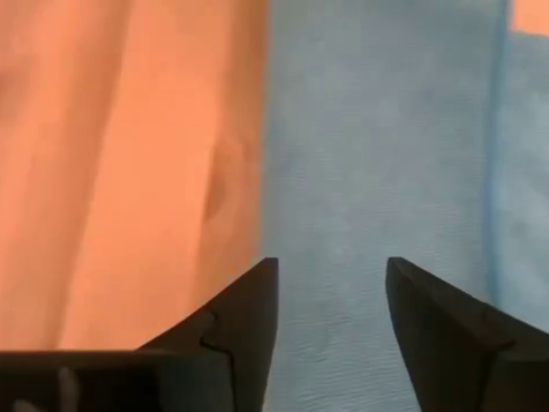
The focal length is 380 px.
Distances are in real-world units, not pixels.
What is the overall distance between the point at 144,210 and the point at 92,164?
27 millimetres

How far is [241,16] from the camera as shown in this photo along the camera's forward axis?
16.1 cm

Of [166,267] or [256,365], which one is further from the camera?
[166,267]

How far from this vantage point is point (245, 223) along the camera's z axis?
0.495ft

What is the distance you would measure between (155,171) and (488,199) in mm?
141

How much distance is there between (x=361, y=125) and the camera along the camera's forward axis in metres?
0.158

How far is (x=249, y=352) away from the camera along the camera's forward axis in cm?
7.6

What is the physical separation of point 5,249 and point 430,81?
184mm

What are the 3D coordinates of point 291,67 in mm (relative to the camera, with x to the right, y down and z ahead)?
(7, -59, 160)

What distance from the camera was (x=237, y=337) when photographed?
6.6 cm

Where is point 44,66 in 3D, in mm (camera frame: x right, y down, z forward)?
(-90, -55, 154)

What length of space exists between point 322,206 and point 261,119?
0.044 meters

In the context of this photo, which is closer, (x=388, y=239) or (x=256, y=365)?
(x=256, y=365)

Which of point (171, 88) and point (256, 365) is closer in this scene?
point (256, 365)

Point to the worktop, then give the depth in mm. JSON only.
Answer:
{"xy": [88, 171], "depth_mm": 150}

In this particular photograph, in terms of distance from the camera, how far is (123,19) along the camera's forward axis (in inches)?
6.22

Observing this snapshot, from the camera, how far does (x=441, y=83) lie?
16.3cm

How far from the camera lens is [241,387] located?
0.071 metres
